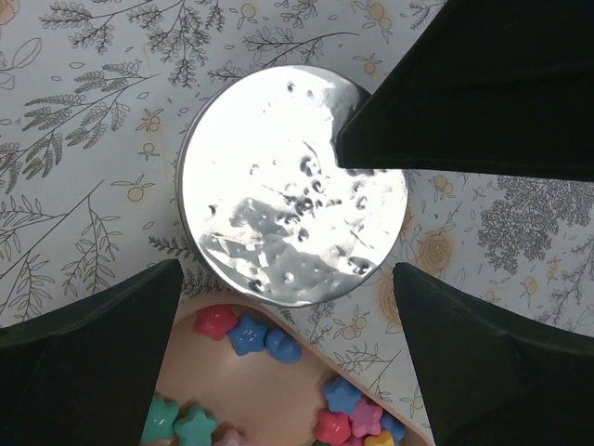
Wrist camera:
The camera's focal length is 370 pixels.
How far to the side of the end effector does the round silver lid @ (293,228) lie? Answer in m.
Roughly 0.003 m to the right.
How far are the tips of the gripper jaws from the pink tray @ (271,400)? Answer in m.
0.113 m in a straight line.
